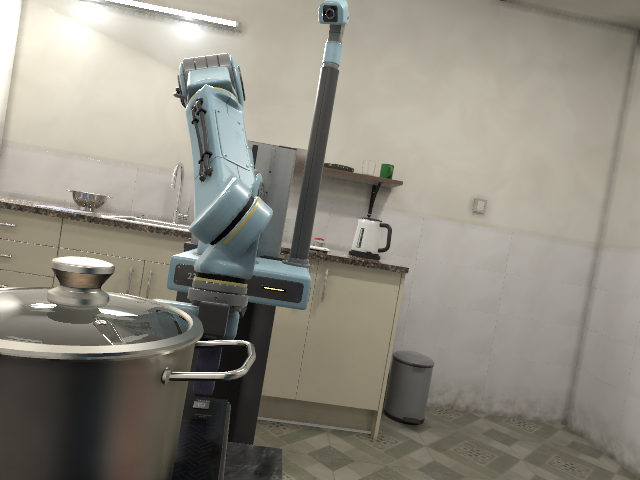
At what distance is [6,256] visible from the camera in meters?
2.153

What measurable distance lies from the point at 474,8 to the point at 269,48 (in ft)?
4.354

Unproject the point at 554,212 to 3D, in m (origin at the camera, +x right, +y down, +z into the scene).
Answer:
(1.541, -0.181, 3.022)

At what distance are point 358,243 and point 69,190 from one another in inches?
65.88

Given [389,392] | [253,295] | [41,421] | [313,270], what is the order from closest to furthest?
[41,421] < [253,295] < [313,270] < [389,392]

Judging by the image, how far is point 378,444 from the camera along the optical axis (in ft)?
7.656

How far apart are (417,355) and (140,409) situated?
2.563 meters

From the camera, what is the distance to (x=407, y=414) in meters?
2.645

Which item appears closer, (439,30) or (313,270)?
(313,270)

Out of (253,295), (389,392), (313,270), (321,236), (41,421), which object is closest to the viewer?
(41,421)

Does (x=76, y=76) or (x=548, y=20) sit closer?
(x=76, y=76)

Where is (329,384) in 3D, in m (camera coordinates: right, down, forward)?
(0.049, 0.738, 2.349)

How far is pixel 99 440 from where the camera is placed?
11.33 inches

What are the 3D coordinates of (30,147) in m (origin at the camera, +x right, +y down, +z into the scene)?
(-1.725, -0.551, 2.742)

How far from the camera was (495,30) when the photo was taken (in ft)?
9.639

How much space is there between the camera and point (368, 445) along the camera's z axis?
2304 millimetres

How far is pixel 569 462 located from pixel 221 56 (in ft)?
9.087

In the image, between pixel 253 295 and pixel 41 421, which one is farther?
pixel 253 295

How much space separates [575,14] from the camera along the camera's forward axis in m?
2.947

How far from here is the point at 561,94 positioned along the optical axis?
2991 millimetres

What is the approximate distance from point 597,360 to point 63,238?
123.79 inches

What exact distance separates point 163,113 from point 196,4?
0.687 m

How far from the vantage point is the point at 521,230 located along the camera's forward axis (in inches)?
118.49
